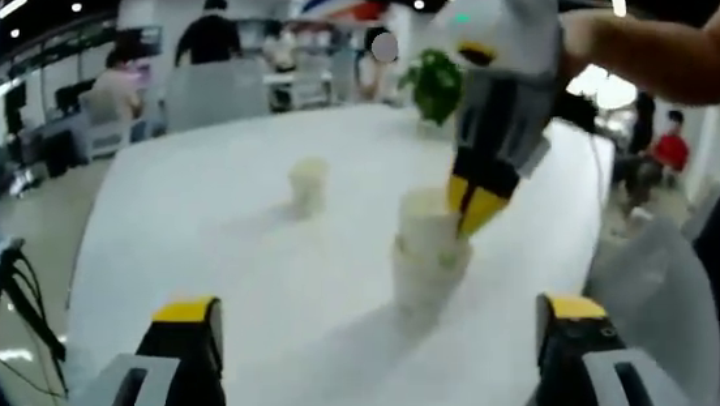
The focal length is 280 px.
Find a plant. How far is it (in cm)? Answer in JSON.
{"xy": [435, 76], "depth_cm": 79.6}
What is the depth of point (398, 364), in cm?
22.5
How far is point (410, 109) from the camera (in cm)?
142.6
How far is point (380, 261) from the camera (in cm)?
36.6
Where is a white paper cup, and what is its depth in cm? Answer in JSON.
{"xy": [309, 174], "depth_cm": 43.1}
